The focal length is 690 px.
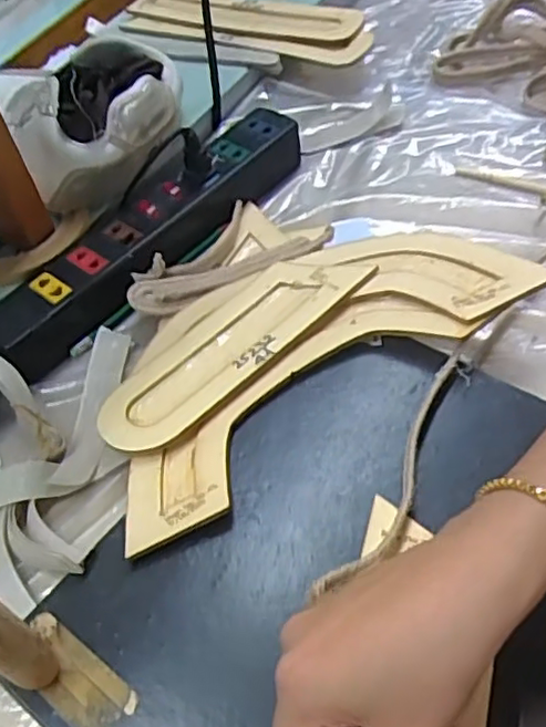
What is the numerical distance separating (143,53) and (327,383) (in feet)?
1.050

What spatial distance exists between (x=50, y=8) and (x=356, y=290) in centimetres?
54.9

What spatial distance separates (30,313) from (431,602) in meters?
0.344

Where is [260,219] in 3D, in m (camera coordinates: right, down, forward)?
(-0.010, -0.112, 0.562)

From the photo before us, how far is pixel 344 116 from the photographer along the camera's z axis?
0.646m

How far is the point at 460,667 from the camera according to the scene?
0.240 m

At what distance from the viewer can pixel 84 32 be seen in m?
0.718

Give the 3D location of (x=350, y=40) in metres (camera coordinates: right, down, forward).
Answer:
(0.069, -0.288, 0.662)

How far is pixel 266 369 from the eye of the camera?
434 millimetres

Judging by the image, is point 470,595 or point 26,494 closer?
point 470,595

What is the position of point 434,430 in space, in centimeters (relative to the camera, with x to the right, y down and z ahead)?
(9.2, 3.9, 40.0)

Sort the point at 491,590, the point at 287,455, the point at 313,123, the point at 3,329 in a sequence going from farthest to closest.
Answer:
the point at 313,123
the point at 3,329
the point at 287,455
the point at 491,590

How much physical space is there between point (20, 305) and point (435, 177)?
33.7 cm

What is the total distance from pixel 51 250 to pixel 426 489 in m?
0.323

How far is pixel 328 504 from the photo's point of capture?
0.382 metres

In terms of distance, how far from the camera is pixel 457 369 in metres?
0.421

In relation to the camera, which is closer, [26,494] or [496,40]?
[26,494]

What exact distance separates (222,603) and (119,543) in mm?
67

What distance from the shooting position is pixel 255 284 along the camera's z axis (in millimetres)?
498

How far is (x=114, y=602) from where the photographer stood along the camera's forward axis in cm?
35.3

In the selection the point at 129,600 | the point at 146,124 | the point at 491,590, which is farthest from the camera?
the point at 146,124

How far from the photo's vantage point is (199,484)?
38.7cm
